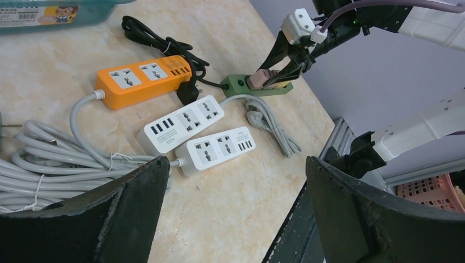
A caption banner slides in from one edge of the photo. From which edge, bottom or top, must it come to cover the black plug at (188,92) before the white power strip at (207,150)?
Top
Sweeping a sheet leftward across the whole view, which ends up covered last: the white power strip at (207,150) or the orange power strip at (134,82)?
The orange power strip
If I drag the orange power strip at (134,82) straight away from the green power strip at (234,80), which way does it move in the image, left or right?
Left
With view-space z negative in front of the camera, would the green power strip at (234,80) or the orange power strip at (134,82) have a z of smaller magnitude? Answer the green power strip at (234,80) or the orange power strip at (134,82).
The orange power strip
If you spun the picture half a turn, which of the orange power strip at (134,82) or the white power strip at (207,150) would sit lower in the frame?
The orange power strip
Would you disagree or agree with calling it a mistake to say the black plug is left of the gripper from the camera's view?
Disagree
